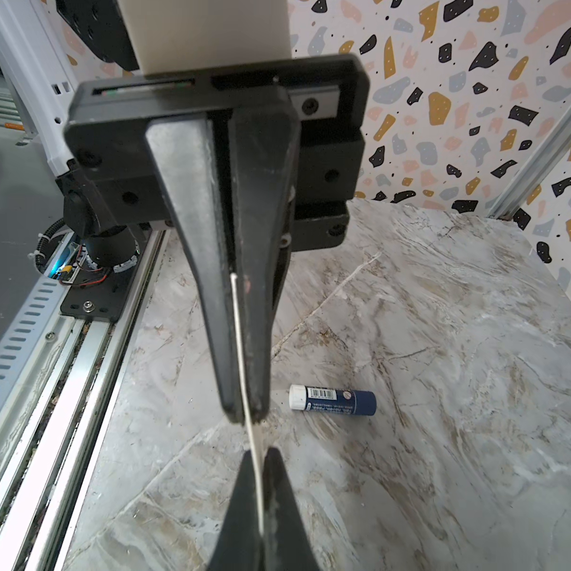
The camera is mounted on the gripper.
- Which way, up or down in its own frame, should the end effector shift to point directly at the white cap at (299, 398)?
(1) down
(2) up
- 1
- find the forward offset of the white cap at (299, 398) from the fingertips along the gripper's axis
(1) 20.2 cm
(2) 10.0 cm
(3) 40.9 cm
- 1
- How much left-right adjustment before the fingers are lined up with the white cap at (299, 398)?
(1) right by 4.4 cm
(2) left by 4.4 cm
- 1
